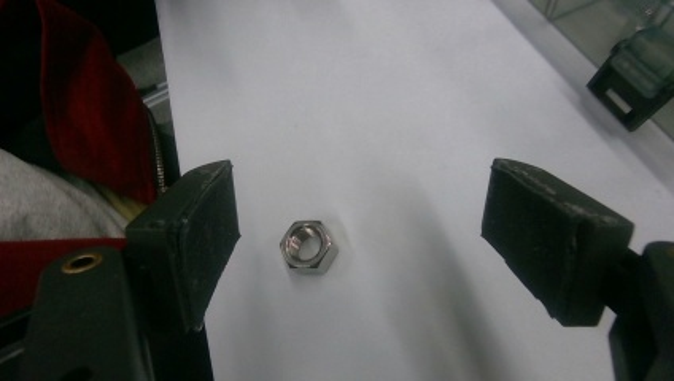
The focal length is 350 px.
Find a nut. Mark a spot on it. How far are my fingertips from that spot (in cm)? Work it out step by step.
Where the fingertips would meet: pixel (363, 210), depth ≈ 11.2 cm
Nut: pixel (306, 230), depth ≈ 14.7 cm
Forward = object depth - fingertip depth = 14.7 - 11.2 = 3.5 cm
Right of the fingertips ≈ -2.2 cm
Down from the fingertips ≈ 1.1 cm
Straight-line distance = sqrt(forward^2 + right^2 + down^2) = sqrt(3.5^2 + (-2.2)^2 + 1.1^2) = 4.3 cm
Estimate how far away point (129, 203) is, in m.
0.245
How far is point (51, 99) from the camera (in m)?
0.207
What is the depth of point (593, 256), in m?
0.069
